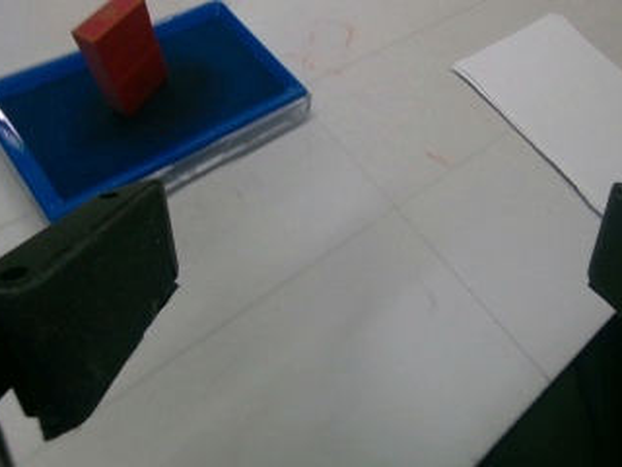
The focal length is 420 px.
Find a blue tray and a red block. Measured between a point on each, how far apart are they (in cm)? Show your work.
Blue tray: pixel (232, 117), depth: about 20.7 cm
Red block: pixel (123, 53), depth: about 17.8 cm
Gap in the image plane: about 4.3 cm
Depth gap = 20.7 - 17.8 = 2.9 cm
Straight-line distance = sqrt(gap in the image plane^2 + depth gap^2) = sqrt(4.3^2 + 2.9^2) = 5.2 cm
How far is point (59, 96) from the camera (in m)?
0.20
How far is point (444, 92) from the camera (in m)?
0.26
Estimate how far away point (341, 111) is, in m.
0.24
